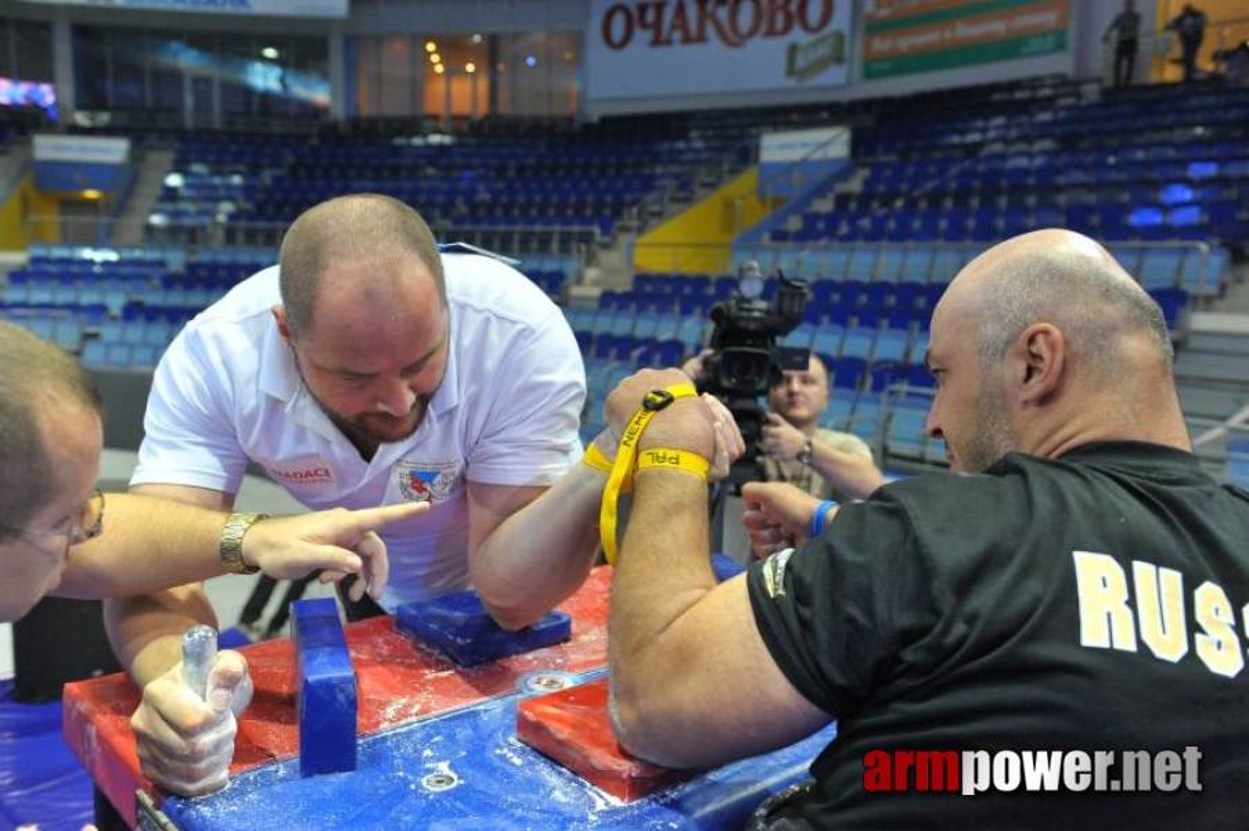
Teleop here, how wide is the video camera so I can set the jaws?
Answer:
approximately 18 cm
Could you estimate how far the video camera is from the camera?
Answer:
approximately 234 cm
